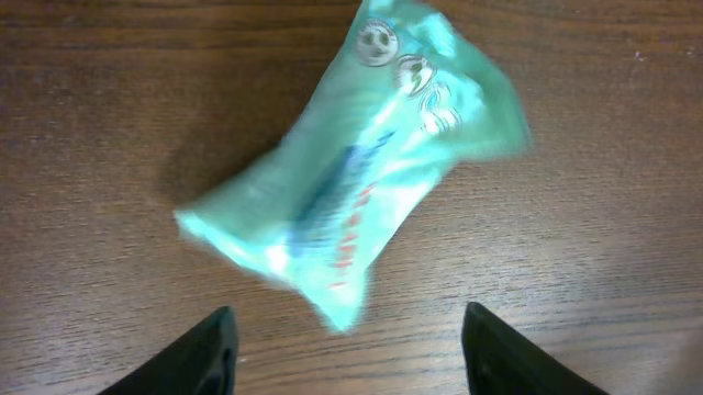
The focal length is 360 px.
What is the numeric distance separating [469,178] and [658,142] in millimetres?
106

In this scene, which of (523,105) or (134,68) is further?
(523,105)

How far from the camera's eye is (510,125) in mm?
168

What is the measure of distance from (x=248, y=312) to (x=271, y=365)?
3.3cm

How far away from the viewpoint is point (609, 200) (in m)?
0.189

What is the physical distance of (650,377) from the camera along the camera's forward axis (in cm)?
23.2

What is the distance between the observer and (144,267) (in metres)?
0.156

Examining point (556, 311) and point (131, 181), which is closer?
point (131, 181)

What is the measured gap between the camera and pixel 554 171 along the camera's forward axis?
17.8 centimetres

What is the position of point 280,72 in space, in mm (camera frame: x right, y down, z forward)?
(-29, -51, 145)

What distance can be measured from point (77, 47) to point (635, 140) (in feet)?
0.833

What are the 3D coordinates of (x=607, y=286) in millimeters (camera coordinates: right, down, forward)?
(148, 51, 205)

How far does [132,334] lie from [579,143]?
0.766 feet

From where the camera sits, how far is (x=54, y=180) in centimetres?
14.1

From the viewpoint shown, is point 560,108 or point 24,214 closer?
point 24,214

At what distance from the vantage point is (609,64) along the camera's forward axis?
0.551 feet

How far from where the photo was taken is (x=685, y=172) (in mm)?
193
